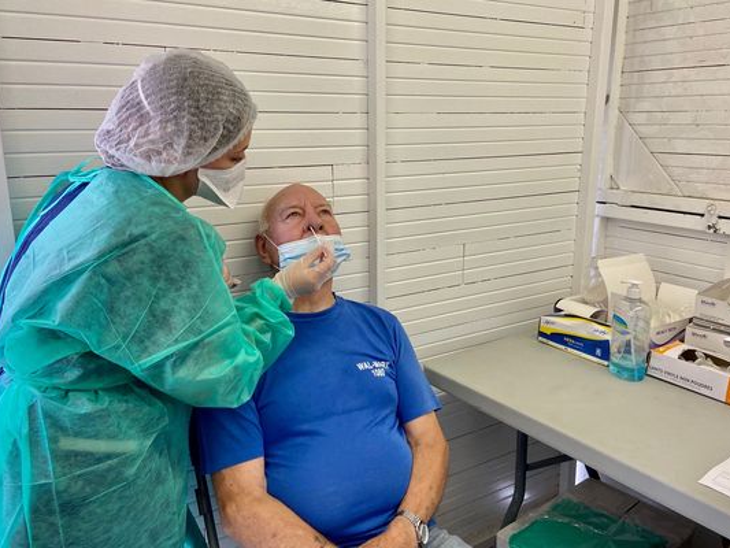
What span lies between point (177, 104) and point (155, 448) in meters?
0.64

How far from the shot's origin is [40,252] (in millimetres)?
1024

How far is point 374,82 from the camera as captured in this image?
1675 millimetres

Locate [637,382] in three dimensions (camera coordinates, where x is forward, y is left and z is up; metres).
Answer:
(1.69, -0.78, -0.31)

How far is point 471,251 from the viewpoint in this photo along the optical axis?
202 centimetres

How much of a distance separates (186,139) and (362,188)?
2.48ft

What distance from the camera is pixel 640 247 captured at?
7.42 ft

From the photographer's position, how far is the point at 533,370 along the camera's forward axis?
1.81 meters

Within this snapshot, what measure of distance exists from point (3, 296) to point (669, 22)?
2143 millimetres

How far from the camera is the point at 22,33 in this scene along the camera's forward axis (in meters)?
1.28

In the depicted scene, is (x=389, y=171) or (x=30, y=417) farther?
(x=389, y=171)

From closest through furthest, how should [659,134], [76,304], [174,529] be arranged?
1. [76,304]
2. [174,529]
3. [659,134]

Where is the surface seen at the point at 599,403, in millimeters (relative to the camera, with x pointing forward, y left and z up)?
(1578, -620, -343)

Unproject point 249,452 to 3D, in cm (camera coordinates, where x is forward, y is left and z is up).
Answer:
(136, 26, -40)

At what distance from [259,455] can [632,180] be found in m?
1.70

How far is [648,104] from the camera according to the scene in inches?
84.6

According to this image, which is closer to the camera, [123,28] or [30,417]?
[30,417]

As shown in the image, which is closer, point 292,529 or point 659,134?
point 292,529

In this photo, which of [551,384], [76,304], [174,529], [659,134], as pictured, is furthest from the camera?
[659,134]

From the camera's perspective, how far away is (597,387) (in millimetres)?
1674

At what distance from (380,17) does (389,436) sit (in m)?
1.11

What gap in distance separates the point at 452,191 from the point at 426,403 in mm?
702

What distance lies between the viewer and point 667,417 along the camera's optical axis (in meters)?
1.49
